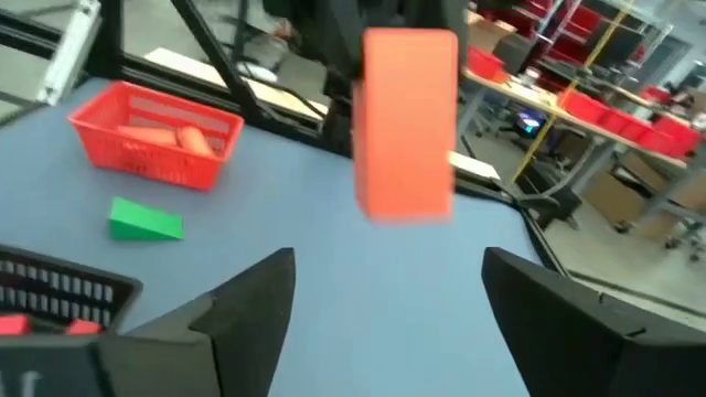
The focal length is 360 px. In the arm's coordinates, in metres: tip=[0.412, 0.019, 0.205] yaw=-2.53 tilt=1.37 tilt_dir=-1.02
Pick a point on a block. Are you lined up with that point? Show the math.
Block: at (140, 222)
Spot straight below the gripper: below the image
Gap right in the image ≈ -0.160 m
Gap up in the image ≈ 0.179 m
Image right, in the arm's axes = (cos(yaw), sin(yaw)) = (cos(-2.53), sin(-2.53)) = (-0.819, -0.574)
Image up, in the arm's axes = (-sin(yaw), cos(yaw)) = (0.574, -0.819)
Move = gap right · image right + gap up · image up = -0.160 · (-0.819, -0.574) + 0.179 · (0.574, -0.819) = (0.234, -0.055) m
New position = tip + move = (0.412, 0.019) + (0.234, -0.055) = (0.646, -0.036) m
Distance to move = √(0.234² + (-0.055)²) = 0.240 m
Lined up (within 0.02 m)? 0.240 ≥ 0.02, so no
